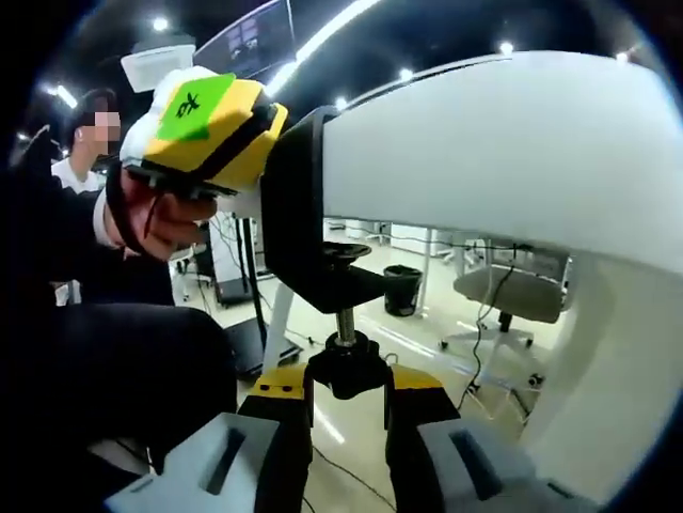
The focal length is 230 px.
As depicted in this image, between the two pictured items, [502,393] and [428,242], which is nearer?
[502,393]

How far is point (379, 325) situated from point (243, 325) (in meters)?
0.814

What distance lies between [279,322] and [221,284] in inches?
52.41

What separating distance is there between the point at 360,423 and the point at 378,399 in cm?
14.3

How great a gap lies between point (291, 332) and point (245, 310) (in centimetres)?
46.6

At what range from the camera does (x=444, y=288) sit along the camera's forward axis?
192.2 cm

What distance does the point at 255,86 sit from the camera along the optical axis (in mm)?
35

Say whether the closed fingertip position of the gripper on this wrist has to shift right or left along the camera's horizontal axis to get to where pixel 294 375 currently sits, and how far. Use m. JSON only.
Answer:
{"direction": "left", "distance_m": 0.037}

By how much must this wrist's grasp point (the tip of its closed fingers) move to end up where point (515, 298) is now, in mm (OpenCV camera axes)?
(574, 94, 517)

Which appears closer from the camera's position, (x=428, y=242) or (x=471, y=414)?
(x=471, y=414)

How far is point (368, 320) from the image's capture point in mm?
1410

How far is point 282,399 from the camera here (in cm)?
6.9

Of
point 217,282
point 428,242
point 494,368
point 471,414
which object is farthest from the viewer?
point 217,282

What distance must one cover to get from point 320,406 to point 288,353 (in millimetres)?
306

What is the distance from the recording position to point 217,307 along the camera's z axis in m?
1.447

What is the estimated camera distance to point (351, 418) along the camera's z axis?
2.167ft

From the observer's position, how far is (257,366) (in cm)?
83.2

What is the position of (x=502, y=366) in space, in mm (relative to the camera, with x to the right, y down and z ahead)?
(736, 537, 835)

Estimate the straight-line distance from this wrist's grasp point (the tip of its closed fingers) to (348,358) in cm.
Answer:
3.7

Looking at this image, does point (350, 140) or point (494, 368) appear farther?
point (494, 368)

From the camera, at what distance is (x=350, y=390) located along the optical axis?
93mm

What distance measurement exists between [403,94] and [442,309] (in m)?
1.687

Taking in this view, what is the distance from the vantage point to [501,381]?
0.742 metres

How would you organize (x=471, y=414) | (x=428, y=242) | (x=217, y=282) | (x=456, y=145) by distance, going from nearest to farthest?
(x=456, y=145) < (x=471, y=414) < (x=428, y=242) < (x=217, y=282)

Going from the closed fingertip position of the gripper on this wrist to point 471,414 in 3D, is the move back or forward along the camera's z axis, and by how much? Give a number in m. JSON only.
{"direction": "forward", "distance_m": 0.482}

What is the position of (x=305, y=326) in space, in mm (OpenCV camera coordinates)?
(-287, 425, 1313)

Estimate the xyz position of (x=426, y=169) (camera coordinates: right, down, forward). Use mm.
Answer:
(11, -13, 31)
